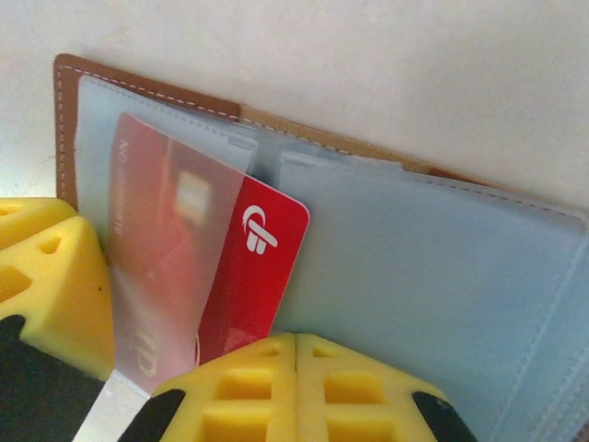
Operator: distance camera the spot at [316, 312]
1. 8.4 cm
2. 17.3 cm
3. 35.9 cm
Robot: 1
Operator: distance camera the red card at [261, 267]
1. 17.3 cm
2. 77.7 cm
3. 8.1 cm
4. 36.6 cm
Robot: 3
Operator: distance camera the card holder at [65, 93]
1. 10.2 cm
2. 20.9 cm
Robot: 1
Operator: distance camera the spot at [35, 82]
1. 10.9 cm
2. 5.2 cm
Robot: 1
